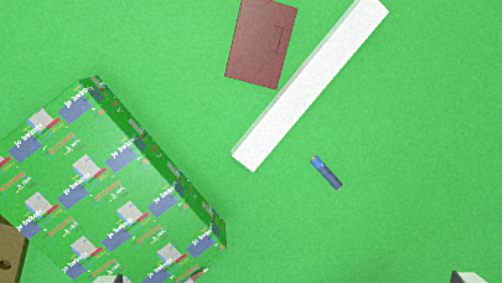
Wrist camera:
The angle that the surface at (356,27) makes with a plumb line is 90 degrees.
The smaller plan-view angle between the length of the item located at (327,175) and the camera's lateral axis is 47 degrees.
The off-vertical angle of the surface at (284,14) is 90 degrees.
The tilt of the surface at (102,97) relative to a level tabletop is 89 degrees.
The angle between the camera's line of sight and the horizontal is 76 degrees.
